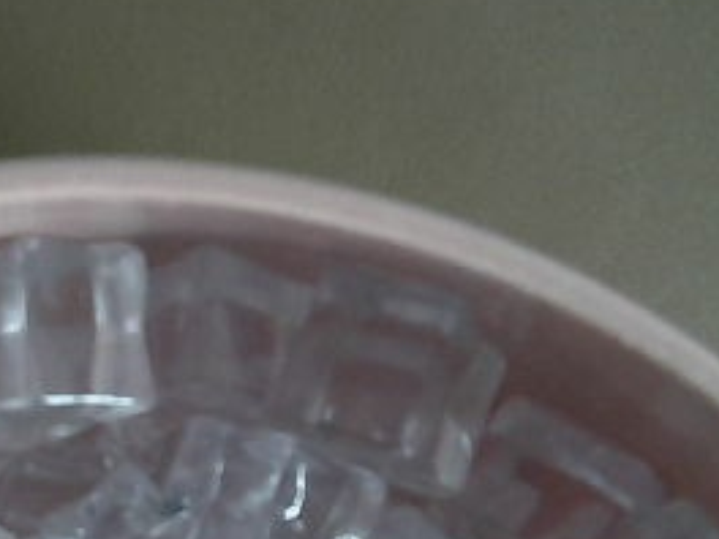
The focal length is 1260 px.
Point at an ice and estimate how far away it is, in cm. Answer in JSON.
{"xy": [390, 377], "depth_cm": 15.9}
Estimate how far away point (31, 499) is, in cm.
18.3
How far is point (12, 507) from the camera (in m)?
0.183
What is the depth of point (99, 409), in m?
0.162
